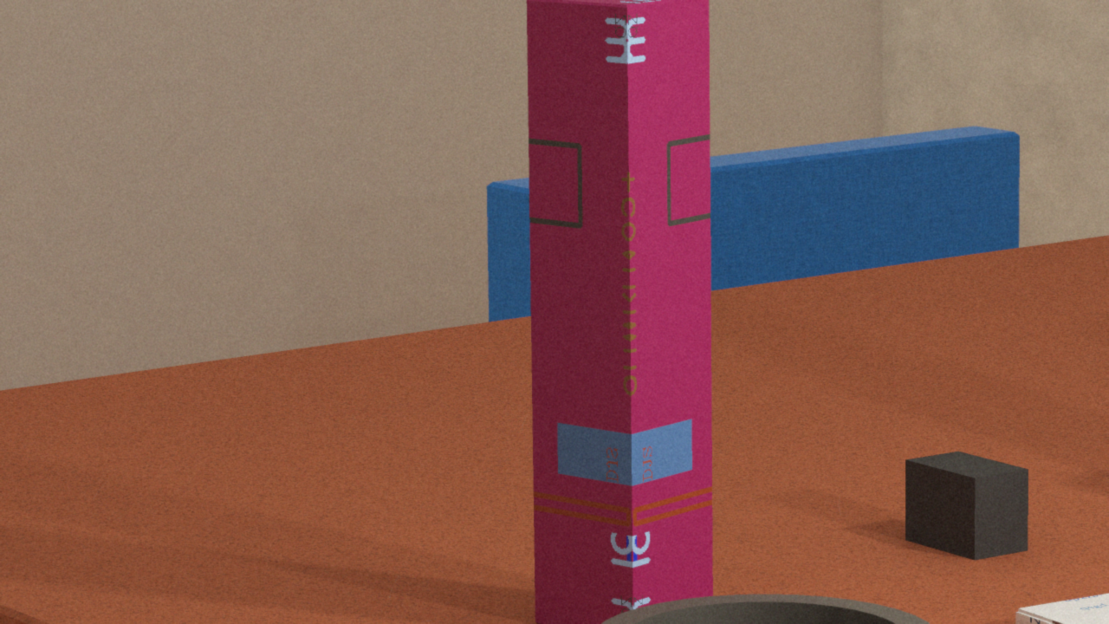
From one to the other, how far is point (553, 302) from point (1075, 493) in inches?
11.34

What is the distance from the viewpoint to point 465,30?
16.407ft

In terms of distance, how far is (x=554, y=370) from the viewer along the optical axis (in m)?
1.301

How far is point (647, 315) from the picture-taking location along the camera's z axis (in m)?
1.284

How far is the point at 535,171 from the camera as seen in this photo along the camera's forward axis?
1.294 m

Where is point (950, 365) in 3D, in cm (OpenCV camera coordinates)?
(16.9, 2.3, 175.1)

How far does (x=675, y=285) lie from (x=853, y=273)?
2.305ft

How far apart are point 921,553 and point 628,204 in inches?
8.25

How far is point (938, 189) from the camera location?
3.955 metres

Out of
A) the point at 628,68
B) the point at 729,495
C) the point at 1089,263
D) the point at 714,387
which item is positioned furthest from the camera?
the point at 1089,263

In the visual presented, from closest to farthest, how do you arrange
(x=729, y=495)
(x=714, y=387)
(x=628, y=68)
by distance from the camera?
1. (x=628, y=68)
2. (x=729, y=495)
3. (x=714, y=387)

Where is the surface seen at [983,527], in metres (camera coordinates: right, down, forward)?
(0.146, 0.073, 1.401)

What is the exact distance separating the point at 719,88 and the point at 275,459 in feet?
12.201

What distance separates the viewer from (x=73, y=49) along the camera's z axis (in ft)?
15.276

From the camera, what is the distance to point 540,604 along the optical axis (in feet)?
4.328

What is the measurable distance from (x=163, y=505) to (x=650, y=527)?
269 mm

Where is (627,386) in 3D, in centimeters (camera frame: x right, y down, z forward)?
(2.3, 2.3, 128.2)

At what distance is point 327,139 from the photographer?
4893 millimetres

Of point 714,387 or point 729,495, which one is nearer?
point 729,495

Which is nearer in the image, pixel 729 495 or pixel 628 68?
pixel 628 68

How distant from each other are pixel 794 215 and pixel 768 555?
2.452m

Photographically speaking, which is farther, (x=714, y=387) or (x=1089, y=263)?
(x=1089, y=263)

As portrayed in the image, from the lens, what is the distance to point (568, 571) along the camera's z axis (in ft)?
4.295
